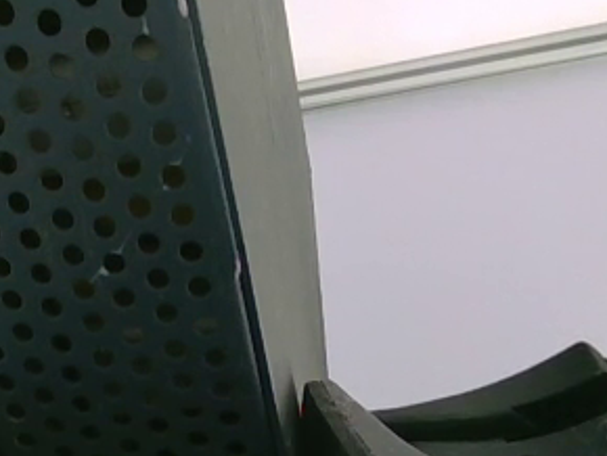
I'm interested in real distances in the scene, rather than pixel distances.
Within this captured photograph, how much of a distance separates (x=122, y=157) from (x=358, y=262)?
0.868 metres

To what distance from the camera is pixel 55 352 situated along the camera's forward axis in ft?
0.338

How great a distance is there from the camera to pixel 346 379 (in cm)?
92.9

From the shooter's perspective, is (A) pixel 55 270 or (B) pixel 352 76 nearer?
(A) pixel 55 270

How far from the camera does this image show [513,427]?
1.038 feet

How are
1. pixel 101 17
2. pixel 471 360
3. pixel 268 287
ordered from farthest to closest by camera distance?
pixel 471 360, pixel 268 287, pixel 101 17

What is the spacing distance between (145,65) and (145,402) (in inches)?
1.75

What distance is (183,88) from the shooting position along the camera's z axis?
3.55 inches

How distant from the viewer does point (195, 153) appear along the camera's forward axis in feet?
0.305

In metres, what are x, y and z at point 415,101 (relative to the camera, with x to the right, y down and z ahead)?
(0.124, -0.143, 0.988)

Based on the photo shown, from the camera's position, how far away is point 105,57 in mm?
89

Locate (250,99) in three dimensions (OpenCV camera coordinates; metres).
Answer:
(-0.009, -0.020, 0.127)

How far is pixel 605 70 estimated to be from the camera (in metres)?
0.965

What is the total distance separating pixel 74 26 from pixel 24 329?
0.040 meters

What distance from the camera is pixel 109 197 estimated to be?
9.5 cm

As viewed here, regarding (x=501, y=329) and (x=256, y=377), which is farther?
(x=501, y=329)

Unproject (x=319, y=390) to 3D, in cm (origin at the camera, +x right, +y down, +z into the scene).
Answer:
(0.2, 2.7, 13.6)

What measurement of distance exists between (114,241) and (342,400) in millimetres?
53

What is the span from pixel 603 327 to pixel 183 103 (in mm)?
912

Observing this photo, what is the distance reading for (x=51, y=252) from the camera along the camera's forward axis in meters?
0.097

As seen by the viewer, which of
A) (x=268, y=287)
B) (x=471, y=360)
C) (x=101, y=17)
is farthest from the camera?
(x=471, y=360)

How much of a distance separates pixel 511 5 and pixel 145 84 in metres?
0.891

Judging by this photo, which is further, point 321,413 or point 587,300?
point 587,300
